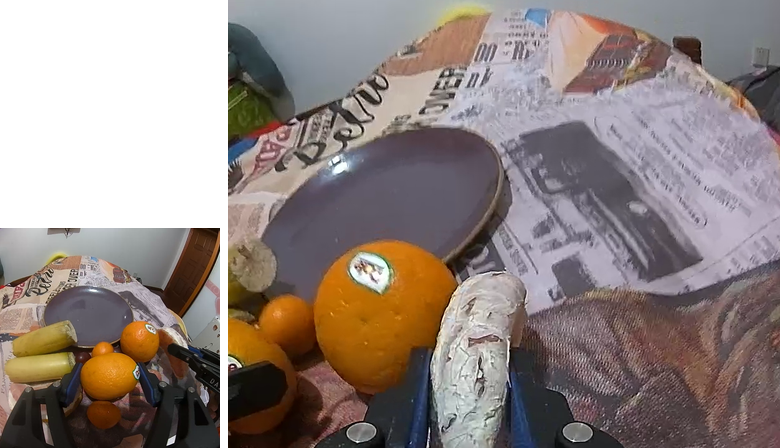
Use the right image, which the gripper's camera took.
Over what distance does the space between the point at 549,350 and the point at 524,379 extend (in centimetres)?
6.6

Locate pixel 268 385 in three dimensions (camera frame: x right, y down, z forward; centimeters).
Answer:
(-8.9, 6.0, 11.7)

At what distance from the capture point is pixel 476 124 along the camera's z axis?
375 mm

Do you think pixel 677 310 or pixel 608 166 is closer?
pixel 677 310

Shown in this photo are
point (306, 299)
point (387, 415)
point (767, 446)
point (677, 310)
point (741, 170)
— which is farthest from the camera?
point (741, 170)

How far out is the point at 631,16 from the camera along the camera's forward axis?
1.295 m

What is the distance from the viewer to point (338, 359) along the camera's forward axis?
13.6 centimetres

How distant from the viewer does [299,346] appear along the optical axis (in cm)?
16.7

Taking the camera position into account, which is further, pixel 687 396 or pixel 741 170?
pixel 741 170

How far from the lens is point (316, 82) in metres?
1.521

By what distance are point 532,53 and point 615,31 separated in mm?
152

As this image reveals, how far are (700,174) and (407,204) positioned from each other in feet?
0.705

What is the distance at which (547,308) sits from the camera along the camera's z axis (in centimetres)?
17.7

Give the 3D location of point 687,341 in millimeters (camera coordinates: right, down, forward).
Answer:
(88, 52, 162)

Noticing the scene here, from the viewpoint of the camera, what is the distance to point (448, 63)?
22.02 inches

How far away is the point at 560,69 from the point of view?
0.468 metres

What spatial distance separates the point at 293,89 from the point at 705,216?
5.971 ft

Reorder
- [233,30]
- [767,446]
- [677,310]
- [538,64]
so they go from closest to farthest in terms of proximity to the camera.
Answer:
[767,446], [677,310], [538,64], [233,30]

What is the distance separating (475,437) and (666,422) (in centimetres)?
8.8

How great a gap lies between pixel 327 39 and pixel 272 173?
1338mm

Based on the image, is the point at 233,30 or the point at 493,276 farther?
the point at 233,30

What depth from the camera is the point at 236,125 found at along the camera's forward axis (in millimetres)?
1324

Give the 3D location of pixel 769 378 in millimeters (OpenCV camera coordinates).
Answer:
(126, 66, 138)
